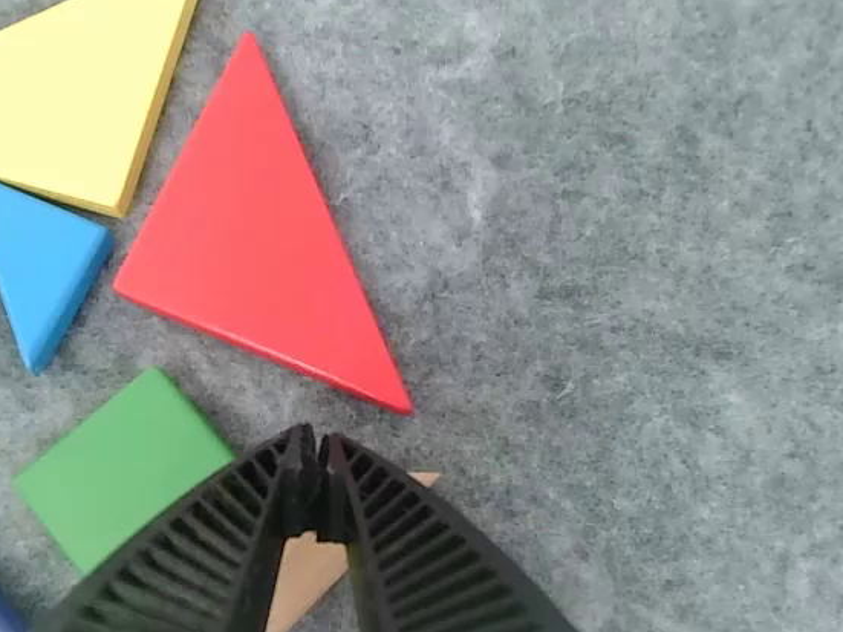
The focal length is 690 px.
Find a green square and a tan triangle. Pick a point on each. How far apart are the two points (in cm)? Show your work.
Green square: pixel (115, 462), depth ~ 13.5 cm
Tan triangle: pixel (309, 577), depth ~ 13.4 cm
Gap in the image plane ~ 4.4 cm
Depth gap = 13.5 - 13.4 = 0.1 cm
Straight-line distance = sqrt(gap in the image plane**2 + depth gap**2) = sqrt(4.4**2 + 0.1**2) = 4.4 cm
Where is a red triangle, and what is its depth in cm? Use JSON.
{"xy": [253, 262], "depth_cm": 14.6}
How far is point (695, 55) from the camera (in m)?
0.172
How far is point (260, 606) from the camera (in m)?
0.099
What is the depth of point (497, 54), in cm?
16.9
